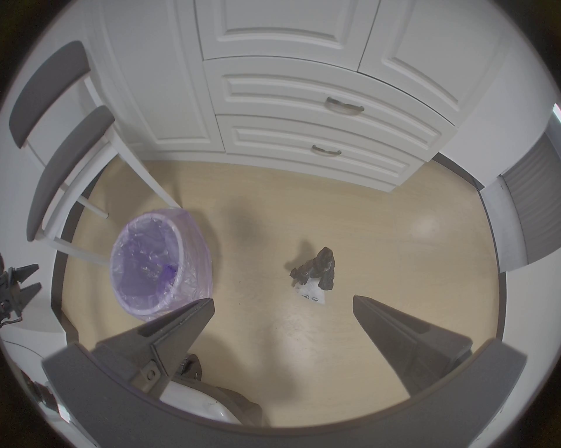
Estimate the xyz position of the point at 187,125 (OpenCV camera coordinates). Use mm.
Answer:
(-354, -375, 454)

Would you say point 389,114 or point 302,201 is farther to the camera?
point 302,201

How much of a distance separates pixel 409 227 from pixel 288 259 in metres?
0.621

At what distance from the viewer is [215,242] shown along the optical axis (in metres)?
0.522

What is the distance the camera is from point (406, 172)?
0.501 metres

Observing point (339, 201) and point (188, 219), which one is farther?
point (339, 201)

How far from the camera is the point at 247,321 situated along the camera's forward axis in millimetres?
430

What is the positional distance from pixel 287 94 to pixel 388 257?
685 millimetres

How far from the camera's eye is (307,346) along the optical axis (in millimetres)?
408

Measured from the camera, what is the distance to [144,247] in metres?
0.324

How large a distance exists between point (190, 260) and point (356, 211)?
626 millimetres

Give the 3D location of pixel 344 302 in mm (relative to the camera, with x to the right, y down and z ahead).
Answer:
(222, 270, 469)

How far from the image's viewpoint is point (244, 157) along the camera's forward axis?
0.615 m

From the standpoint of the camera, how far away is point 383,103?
0.296 m

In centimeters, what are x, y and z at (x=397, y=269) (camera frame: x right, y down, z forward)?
(48.8, 18.7, 52.2)

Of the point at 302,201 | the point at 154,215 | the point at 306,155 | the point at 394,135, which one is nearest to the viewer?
the point at 154,215

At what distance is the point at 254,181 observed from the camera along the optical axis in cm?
63.2

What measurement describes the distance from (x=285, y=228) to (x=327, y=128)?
375 mm

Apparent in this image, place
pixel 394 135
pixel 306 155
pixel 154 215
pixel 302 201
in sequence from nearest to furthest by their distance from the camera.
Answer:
pixel 154 215 < pixel 394 135 < pixel 306 155 < pixel 302 201

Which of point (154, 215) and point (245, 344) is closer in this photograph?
point (154, 215)

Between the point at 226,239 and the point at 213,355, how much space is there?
1.337 feet

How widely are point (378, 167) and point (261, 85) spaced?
51.6 cm

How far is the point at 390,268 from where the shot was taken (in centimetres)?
52.3
